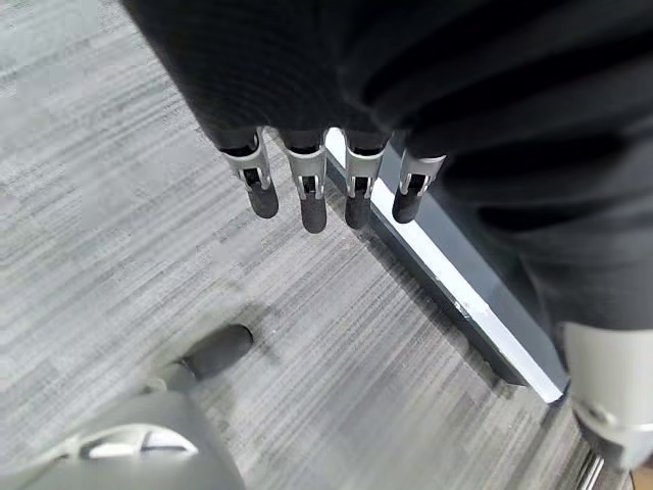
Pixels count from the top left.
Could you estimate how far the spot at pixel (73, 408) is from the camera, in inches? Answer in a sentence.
The z-distance from the camera to the spot at pixel (73, 408) is 18.5 in.

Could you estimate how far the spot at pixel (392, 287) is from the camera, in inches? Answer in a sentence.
The z-distance from the camera to the spot at pixel (392, 287) is 23.7 in.

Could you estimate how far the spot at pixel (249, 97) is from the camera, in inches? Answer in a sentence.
The z-distance from the camera to the spot at pixel (249, 97) is 2.8 in.

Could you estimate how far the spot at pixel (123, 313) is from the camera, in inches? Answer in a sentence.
The z-distance from the camera to the spot at pixel (123, 313) is 19.8 in.

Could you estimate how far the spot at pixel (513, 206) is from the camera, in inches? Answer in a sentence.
The z-distance from the camera to the spot at pixel (513, 206) is 2.6 in.

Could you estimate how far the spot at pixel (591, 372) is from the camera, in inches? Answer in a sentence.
The z-distance from the camera to the spot at pixel (591, 372) is 3.1 in.

